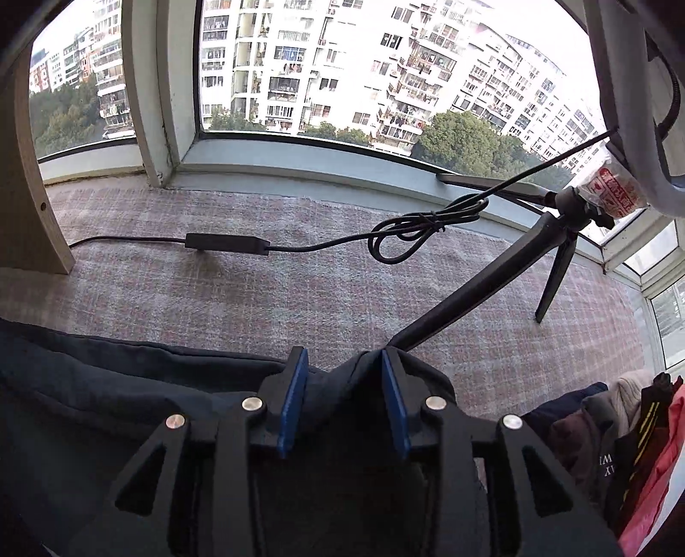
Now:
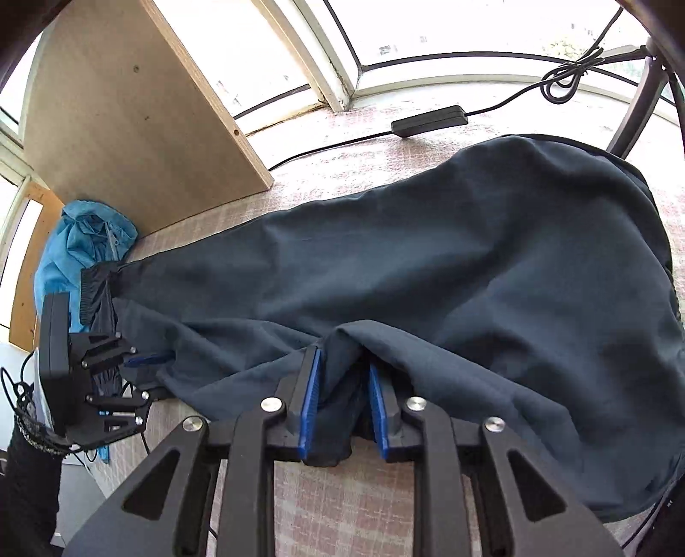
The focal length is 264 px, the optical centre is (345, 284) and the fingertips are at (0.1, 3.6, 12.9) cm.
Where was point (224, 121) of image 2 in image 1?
[34, 197]
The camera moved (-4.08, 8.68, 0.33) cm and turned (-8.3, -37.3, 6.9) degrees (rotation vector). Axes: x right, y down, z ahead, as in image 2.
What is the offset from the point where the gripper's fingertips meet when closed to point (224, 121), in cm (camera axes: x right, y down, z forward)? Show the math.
Match in image 1: (34, 197)
Lens distortion: too large to triangulate
Depth: about 19.4 cm
Right of the camera: about -11.4 cm
Down from the camera: about -15.3 cm
Offset = (right, down, depth) - fingertips = (-11.4, -15.3, 19.4) - (0.1, 3.6, 12.9) = (-11.5, -18.9, 6.5) cm
Between the fingers? no
